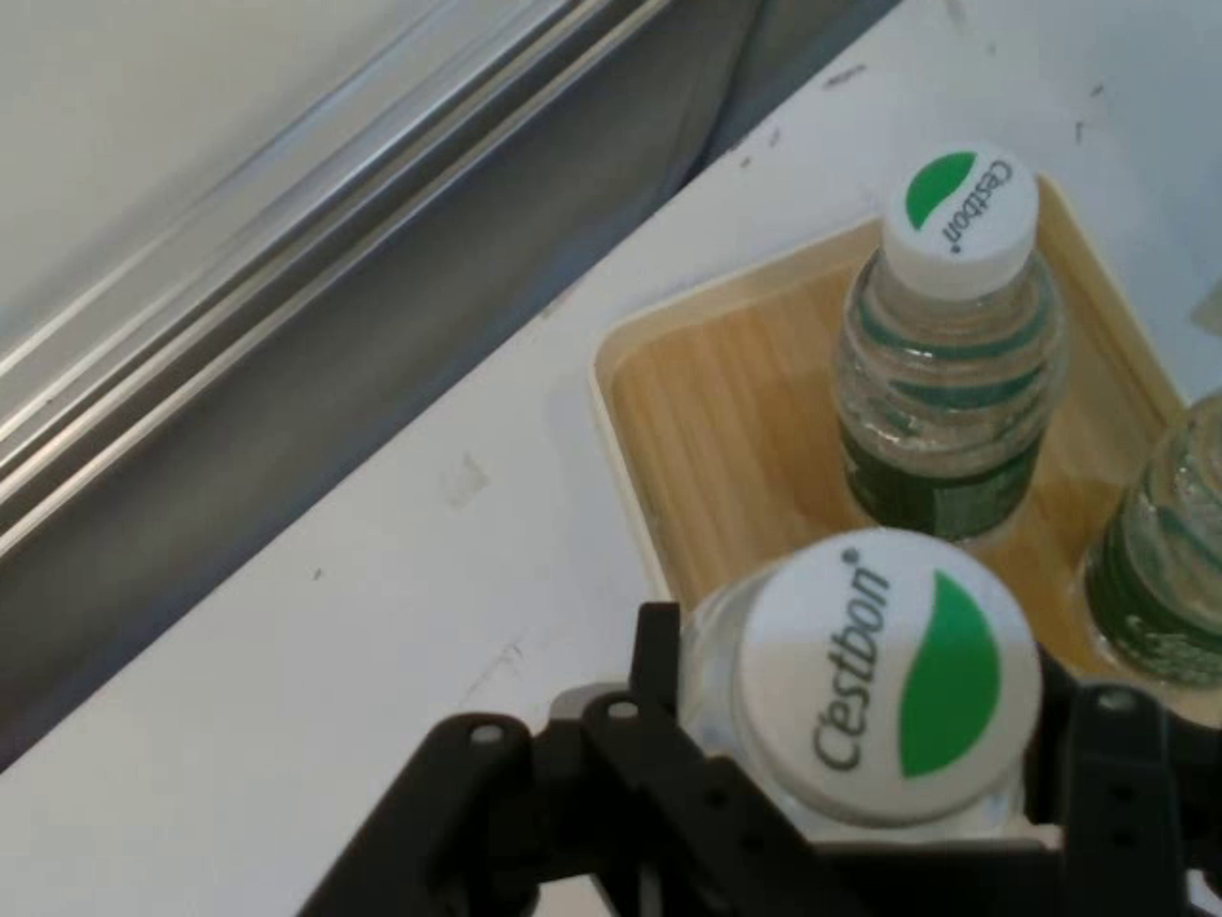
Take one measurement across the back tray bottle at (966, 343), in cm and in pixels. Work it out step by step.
Actual span ≈ 5.5 cm
Endpoints: (843, 321), (1065, 361)
Apparent span = sqrt((1065 - 843)^2 + (361 - 321)^2) = 226 px
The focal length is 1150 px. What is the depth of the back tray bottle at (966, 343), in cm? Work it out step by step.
Depth = focal length * actual span / apparent span = 1150 * 5.5 / 226 = 28.0 cm
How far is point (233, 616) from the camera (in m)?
0.475
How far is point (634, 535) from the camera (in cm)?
44.2
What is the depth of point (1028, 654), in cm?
14.7
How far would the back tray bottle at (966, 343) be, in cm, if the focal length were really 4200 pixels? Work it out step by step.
Depth = focal length * actual span / apparent span = 4200 * 5.5 / 226 = 102.2 cm
